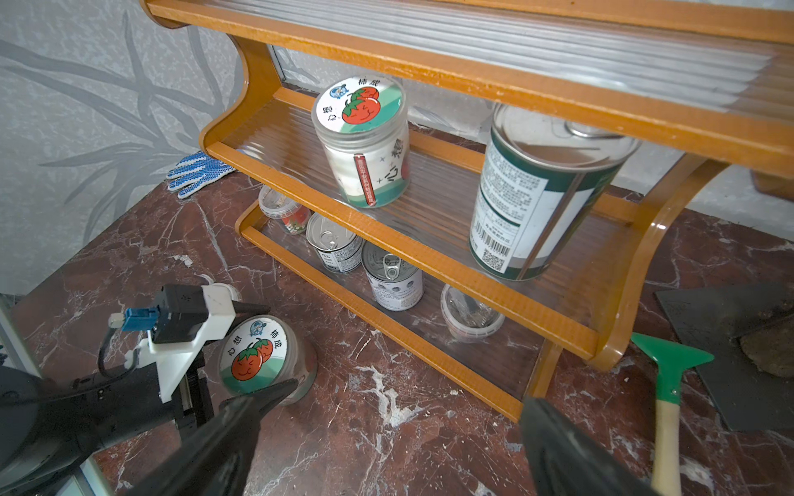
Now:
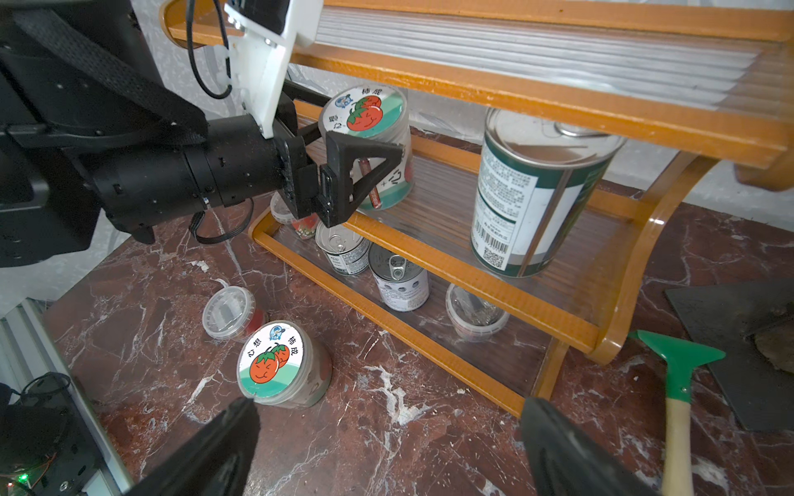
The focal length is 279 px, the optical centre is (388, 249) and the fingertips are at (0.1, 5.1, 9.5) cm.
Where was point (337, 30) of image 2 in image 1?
[330, 14]
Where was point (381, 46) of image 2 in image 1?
[378, 33]
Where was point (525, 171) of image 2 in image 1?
[535, 173]
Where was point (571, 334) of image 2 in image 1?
[571, 340]
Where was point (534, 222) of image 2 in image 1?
[540, 226]
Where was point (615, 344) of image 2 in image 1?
[616, 352]
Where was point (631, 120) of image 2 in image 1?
[652, 122]
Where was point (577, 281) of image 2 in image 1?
[571, 283]
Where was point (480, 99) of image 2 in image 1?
[489, 94]
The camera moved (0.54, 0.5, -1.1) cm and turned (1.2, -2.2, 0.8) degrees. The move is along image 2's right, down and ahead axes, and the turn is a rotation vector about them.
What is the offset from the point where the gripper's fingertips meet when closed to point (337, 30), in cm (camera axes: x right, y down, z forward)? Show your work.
Same point in image 1: (330, 14)
Lens distortion: small
Corrected for the turn = (330, 14) rotated by (-1.2, 2.2, -0.8) degrees = (339, 26)
Shift in y = 26 - 30 = -4 px, too small to triangulate
Depth by eye ≈ 23.5 cm
Right of the camera ≈ -4.3 cm
Down from the camera ≈ -17.3 cm
Offset = (right, down, depth) - fingertips = (-4.3, -17.3, 23.5) - (0.1, 5.1, 9.5) = (-4.4, -22.4, 14.0) cm
Would the fingertips close on that exact spot? no
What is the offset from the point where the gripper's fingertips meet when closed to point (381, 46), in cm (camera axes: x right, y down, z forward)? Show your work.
Same point in image 1: (378, 33)
Lens distortion: small
Corrected for the turn = (378, 33) rotated by (-1.2, 2.2, -0.8) degrees = (386, 42)
Shift in x = 386 - 381 = 5 px, too small to triangulate
Depth by eye ≈ 20.9 cm
Right of the camera ≈ -0.5 cm
Down from the camera ≈ -14.2 cm
Offset = (right, down, depth) - fingertips = (-0.5, -14.2, 20.9) - (0.1, 5.1, 9.5) = (-0.6, -19.3, 11.4) cm
Would the fingertips close on that exact spot? no
